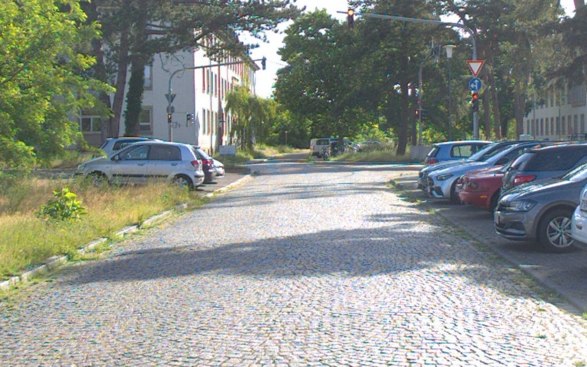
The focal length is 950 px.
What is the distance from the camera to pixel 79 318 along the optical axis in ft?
27.8

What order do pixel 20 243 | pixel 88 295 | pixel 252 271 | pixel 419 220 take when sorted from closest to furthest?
pixel 88 295 → pixel 252 271 → pixel 20 243 → pixel 419 220

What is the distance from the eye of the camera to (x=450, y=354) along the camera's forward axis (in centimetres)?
682

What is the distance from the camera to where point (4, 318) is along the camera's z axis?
9014 millimetres

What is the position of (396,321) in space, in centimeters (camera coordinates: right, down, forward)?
(88, 112, 805)

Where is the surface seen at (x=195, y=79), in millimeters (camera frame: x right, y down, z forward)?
(-7934, -7995, 77335)

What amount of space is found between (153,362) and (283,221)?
11094 millimetres

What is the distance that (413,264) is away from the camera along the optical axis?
1188cm

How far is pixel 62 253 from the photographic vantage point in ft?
43.7

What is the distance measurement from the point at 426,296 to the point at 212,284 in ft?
7.60

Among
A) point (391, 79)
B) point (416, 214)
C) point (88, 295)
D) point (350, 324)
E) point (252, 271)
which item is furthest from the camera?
point (391, 79)

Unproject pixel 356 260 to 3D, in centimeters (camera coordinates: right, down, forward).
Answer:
(82, 95, 1232)

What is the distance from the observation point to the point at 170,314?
8584 mm

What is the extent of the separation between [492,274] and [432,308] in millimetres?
2956

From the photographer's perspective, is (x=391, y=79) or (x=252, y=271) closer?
(x=252, y=271)

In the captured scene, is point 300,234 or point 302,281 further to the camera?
point 300,234

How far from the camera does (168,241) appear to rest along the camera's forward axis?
1541cm

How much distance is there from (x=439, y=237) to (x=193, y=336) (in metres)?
8.53

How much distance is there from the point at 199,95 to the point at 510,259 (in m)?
68.7

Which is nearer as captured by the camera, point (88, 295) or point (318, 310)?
point (318, 310)

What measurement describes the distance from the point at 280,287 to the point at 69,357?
3.36m

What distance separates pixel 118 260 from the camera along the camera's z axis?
510 inches

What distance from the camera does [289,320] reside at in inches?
317
